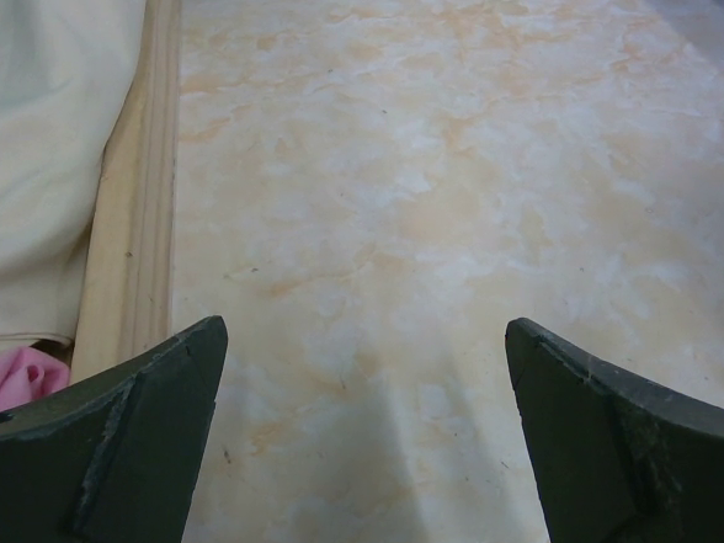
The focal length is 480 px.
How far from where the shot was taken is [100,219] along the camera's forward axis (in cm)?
20.1

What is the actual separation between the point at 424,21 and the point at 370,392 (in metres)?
0.307

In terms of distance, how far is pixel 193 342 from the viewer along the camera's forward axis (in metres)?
0.125

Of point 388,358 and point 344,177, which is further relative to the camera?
point 344,177

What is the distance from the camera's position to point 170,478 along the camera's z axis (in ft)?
0.358

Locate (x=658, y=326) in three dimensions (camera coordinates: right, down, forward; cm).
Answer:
(14.3, 2.7, 22.9)

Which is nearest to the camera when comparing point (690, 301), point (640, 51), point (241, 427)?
point (241, 427)

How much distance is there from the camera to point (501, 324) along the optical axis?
0.230 metres

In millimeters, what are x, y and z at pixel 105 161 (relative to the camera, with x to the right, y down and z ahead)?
(-118, -50, 218)

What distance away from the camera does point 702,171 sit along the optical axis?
288 millimetres

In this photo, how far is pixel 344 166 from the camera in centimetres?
29.0

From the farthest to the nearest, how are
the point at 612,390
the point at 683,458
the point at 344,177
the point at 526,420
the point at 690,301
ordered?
the point at 344,177, the point at 690,301, the point at 526,420, the point at 612,390, the point at 683,458

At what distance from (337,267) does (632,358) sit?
0.481 ft

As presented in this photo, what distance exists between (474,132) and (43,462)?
0.291m

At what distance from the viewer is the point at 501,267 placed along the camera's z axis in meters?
0.249

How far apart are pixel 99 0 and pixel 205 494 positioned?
22.5cm

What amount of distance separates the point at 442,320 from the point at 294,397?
0.078 meters

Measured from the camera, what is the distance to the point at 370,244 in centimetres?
25.8

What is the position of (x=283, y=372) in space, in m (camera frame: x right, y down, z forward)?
(-0.035, 0.045, 0.217)

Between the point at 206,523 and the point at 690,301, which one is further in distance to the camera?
the point at 690,301

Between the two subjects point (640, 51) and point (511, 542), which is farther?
point (640, 51)

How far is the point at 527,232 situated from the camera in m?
0.262

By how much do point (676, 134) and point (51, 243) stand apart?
35.6cm
